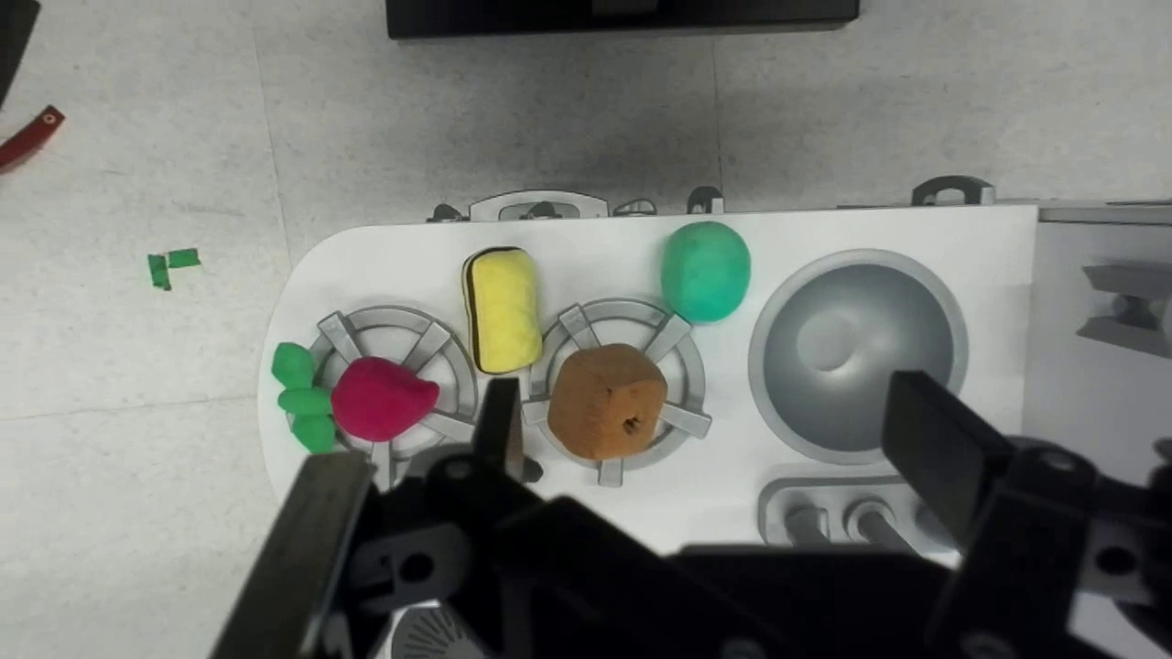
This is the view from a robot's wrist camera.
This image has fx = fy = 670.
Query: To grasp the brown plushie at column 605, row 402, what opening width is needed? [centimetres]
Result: Around 8.0 centimeters.
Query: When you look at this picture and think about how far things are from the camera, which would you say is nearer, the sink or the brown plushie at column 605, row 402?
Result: The brown plushie.
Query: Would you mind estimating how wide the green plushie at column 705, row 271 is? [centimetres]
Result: Around 6.4 centimeters.
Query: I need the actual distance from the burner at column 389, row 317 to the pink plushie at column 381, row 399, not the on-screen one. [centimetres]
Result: Around 6.9 centimeters.
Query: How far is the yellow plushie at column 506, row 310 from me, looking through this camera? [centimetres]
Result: Around 47.5 centimeters.
